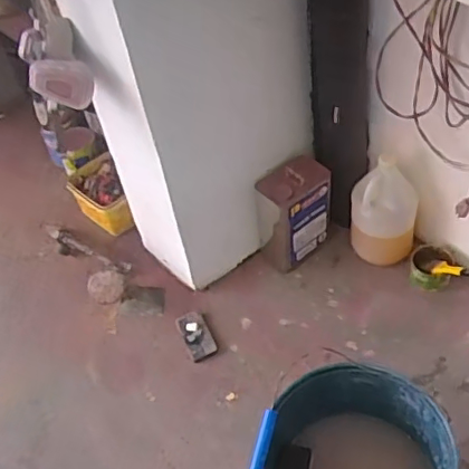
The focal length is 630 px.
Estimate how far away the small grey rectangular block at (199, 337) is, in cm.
149.9
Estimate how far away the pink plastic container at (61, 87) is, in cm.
120.7
